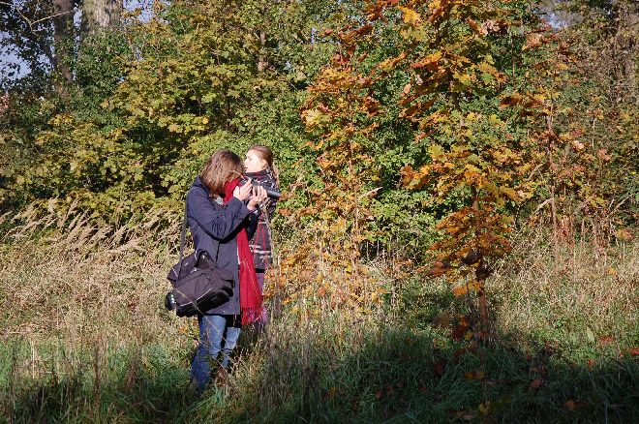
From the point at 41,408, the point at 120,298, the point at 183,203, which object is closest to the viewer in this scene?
the point at 41,408

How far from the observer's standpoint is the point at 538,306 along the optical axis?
5453mm

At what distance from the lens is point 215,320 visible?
3959 mm

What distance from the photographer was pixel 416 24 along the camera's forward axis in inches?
184

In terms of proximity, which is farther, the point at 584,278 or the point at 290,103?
the point at 290,103

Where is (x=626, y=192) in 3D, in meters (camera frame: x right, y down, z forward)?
(3.60, -0.23, 7.91)

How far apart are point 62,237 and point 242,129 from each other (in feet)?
8.47

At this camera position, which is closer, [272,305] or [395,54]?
[272,305]

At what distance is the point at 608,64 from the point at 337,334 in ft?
25.5

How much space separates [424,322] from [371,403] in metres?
1.43

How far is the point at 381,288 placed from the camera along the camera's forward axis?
212 inches

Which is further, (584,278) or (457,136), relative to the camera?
(584,278)

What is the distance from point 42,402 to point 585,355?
3.24 m

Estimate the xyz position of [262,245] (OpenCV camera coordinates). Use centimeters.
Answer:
(-40, 23, 472)

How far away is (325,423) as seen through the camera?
11.7 feet

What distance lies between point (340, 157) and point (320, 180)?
0.37 m

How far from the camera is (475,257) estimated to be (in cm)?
450

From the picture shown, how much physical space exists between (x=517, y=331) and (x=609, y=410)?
109cm

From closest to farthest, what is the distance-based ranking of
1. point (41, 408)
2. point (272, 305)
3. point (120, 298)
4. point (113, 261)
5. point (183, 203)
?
point (41, 408) < point (272, 305) < point (120, 298) < point (113, 261) < point (183, 203)

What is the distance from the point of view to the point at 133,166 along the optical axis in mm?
9016

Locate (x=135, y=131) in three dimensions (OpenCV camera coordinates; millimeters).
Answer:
(-2710, -1188, 9930)

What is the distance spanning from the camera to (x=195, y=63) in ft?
29.7

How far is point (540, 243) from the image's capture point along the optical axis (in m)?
7.35
